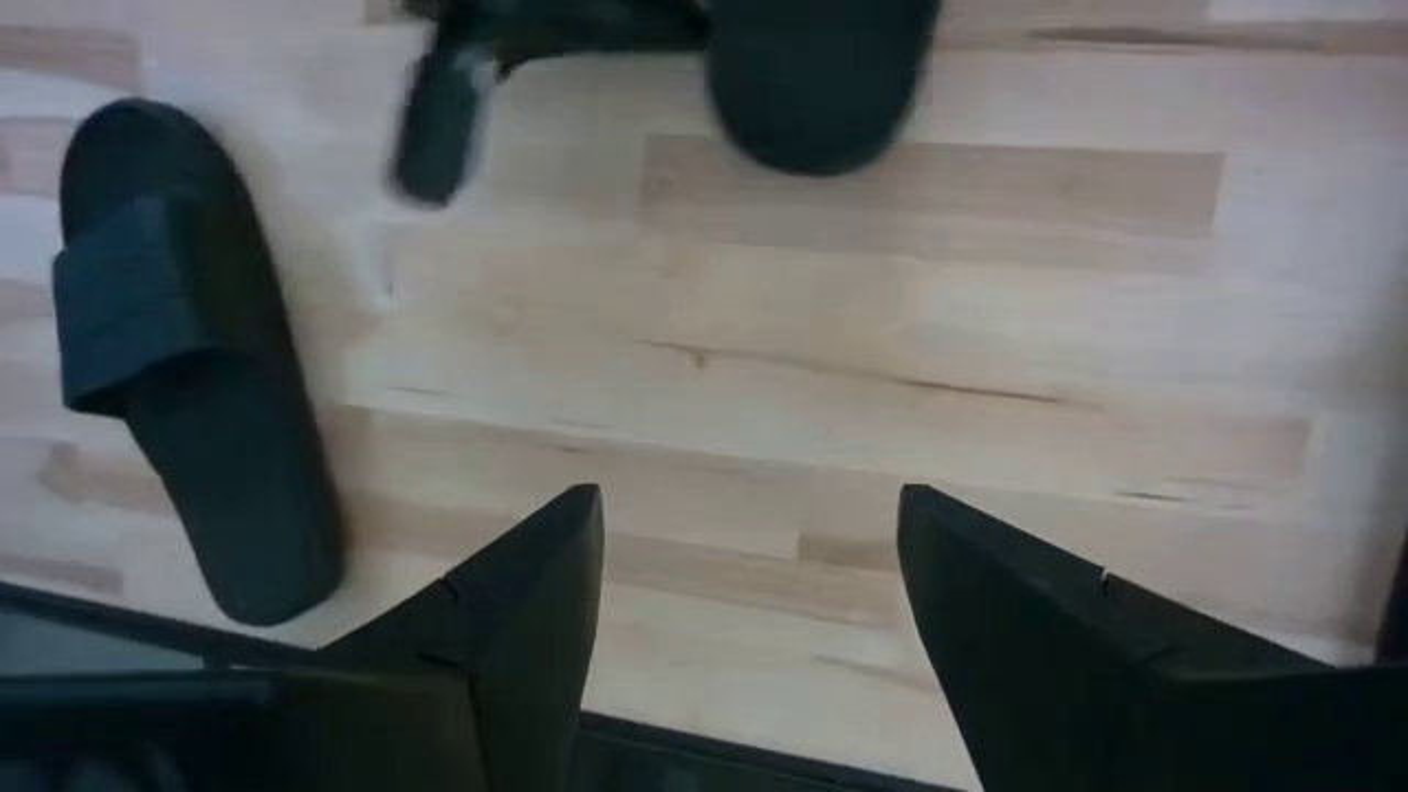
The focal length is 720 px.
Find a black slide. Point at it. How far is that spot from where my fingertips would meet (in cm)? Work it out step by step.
Where the fingertips would meet: pixel (769, 518), depth ≈ 10.9 cm
Black slide: pixel (168, 304), depth ≈ 30.6 cm
Ahead = object depth - fingertip depth = 30.6 - 10.9 = 19.7 cm
Right of the fingertips ≈ -24.0 cm
Down from the fingertips ≈ -5.8 cm
Straight-line distance = sqrt(ahead^2 + right^2 + down^2) = sqrt(19.7^2 + (-24.0)^2 + (-5.8)^2) = 31.6 cm
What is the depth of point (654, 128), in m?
0.303
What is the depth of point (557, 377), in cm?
33.3
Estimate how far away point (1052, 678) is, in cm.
7.1
